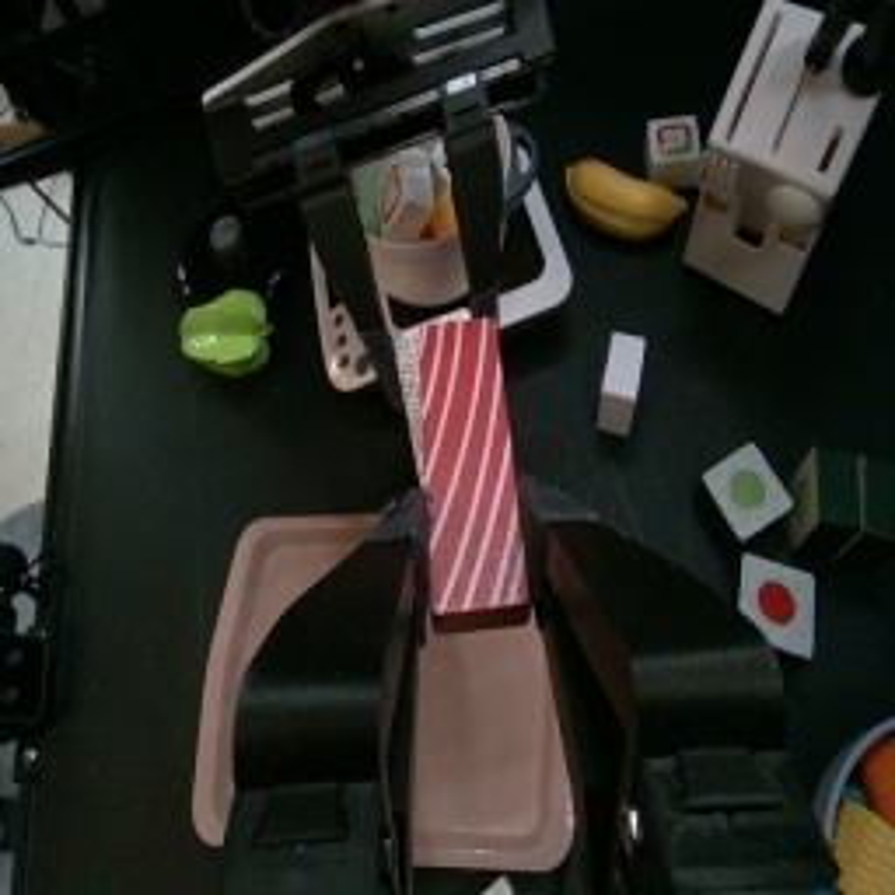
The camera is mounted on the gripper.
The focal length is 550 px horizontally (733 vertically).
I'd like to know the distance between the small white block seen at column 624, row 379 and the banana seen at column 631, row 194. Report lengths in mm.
143 mm
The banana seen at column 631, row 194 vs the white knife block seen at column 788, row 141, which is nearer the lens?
the white knife block
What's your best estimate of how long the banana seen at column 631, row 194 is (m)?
0.085 m
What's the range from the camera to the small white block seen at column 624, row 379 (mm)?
357 mm
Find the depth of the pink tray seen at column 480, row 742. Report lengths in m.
0.307 m
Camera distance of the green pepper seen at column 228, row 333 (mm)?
440 mm
